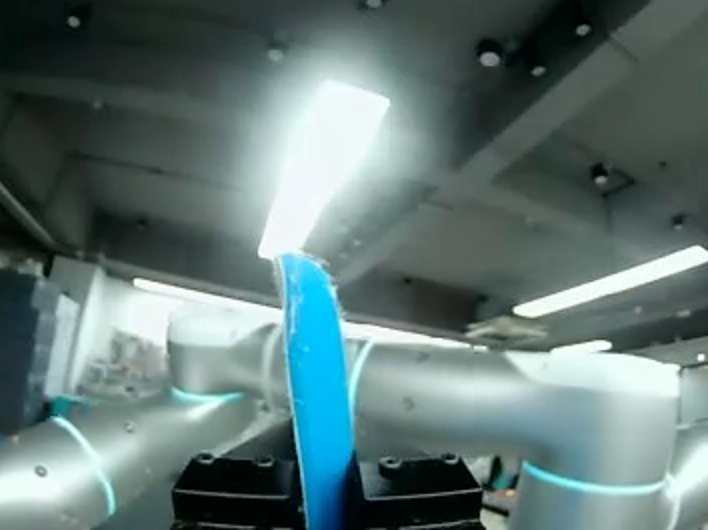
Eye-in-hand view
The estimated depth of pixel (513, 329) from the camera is 4.7 m.
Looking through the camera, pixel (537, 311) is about 3.8 m away.
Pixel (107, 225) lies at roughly 4.1 m from the camera.
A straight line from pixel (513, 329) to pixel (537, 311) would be 0.9 m long.
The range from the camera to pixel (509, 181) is 2.6 m.
